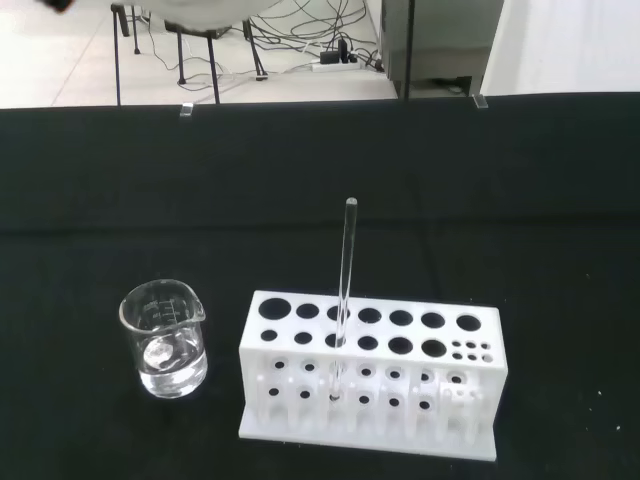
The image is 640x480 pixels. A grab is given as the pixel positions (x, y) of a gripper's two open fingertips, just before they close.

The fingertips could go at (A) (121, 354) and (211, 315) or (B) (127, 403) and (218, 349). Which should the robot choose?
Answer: A

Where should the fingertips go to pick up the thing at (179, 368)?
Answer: [[114, 340], [212, 312]]

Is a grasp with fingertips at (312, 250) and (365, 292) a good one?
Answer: No

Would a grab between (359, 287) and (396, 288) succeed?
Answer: No

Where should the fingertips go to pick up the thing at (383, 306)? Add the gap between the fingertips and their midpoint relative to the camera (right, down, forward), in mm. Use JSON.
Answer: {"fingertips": [[328, 216], [378, 253]], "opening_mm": 54, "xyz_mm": [21, -5, 436]}

